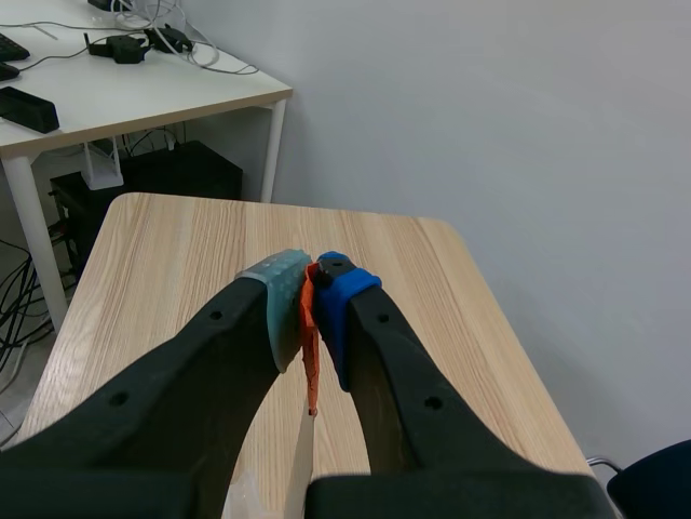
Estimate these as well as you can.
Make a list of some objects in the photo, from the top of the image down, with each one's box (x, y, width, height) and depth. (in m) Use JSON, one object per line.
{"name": "black power adapter", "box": [0, 86, 59, 47], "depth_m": 0.709}
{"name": "black box", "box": [51, 142, 192, 134], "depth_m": 1.194}
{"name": "dark blue chair", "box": [588, 440, 103, 79], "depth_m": 0.535}

